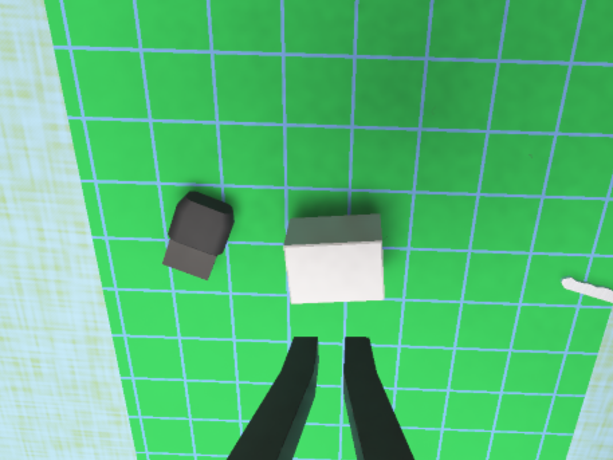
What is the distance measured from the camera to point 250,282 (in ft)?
0.926

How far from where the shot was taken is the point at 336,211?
0.262 metres

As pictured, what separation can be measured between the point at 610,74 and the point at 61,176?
236mm

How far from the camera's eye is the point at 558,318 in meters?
0.278

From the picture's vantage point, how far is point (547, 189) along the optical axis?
0.249 metres

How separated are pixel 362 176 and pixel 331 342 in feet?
0.301

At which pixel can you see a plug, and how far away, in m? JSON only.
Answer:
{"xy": [197, 234], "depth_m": 0.258}

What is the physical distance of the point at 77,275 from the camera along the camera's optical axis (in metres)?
0.289

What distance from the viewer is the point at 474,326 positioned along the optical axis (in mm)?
284

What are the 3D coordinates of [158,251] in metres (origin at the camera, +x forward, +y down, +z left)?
(0.279, 0.010, 0.070)

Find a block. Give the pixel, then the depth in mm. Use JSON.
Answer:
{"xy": [334, 259], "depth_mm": 241}

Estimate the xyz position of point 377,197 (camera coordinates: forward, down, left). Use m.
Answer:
(0.258, -0.014, -0.032)

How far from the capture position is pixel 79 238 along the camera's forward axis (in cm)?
27.9

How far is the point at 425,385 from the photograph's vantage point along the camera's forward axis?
303 mm
